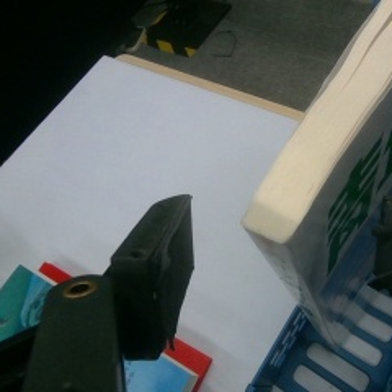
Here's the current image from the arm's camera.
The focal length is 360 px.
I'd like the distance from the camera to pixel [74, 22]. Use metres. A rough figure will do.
1.43 metres.
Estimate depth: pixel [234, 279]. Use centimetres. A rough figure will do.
38 centimetres.
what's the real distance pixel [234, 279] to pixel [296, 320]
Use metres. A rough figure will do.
0.11 metres.
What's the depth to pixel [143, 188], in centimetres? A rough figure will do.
48 centimetres.
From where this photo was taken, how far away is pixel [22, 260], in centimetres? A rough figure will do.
49 centimetres.
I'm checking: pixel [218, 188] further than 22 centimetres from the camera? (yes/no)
Yes.
